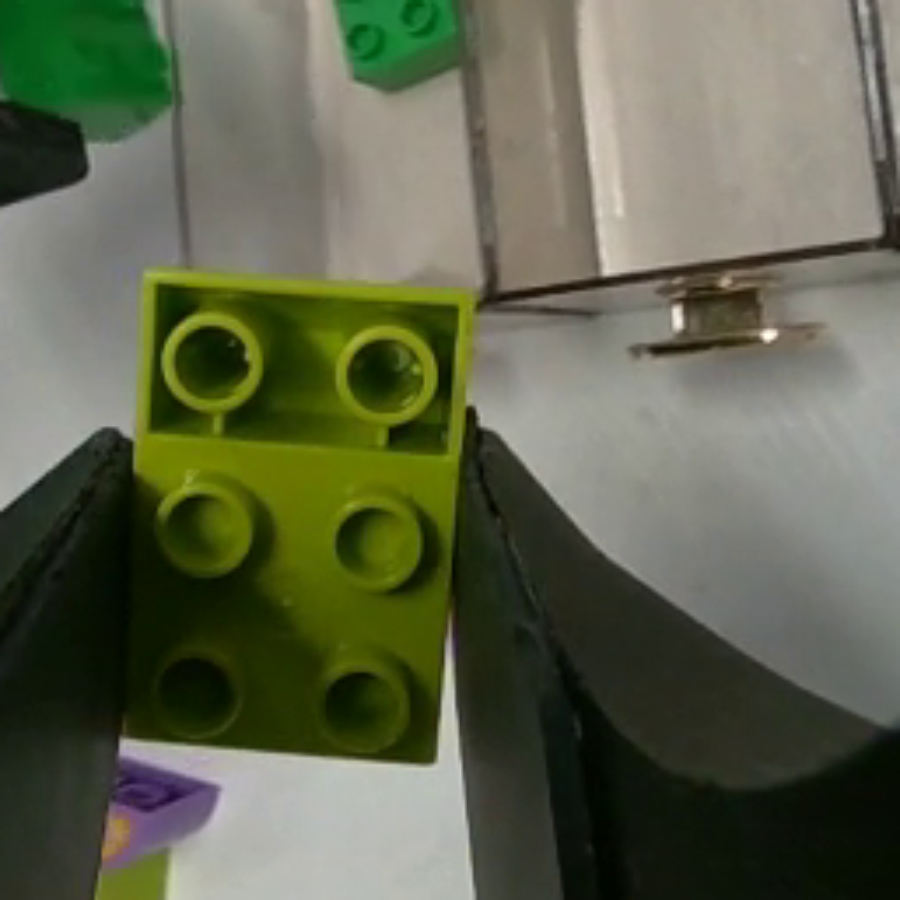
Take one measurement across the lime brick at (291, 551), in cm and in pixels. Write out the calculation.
Physical size ≈ 4.6 cm
Edge pixels: (277, 752), (310, 284)
Size in pixels = √((310 − 277)² + (752 − 284)²) = 469 px
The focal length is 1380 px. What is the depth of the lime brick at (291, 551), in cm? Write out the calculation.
Distance = focal length × physical size ÷ size in pixels = 1380 × 4.6 ÷ 469 = 13.5 cm
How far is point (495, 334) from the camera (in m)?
0.349
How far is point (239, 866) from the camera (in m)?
0.383
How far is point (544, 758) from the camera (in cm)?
7.4
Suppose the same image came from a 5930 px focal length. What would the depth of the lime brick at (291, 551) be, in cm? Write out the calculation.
Distance = focal length × physical size ÷ size in pixels = 5930 × 4.6 ÷ 469 = 58.2 cm
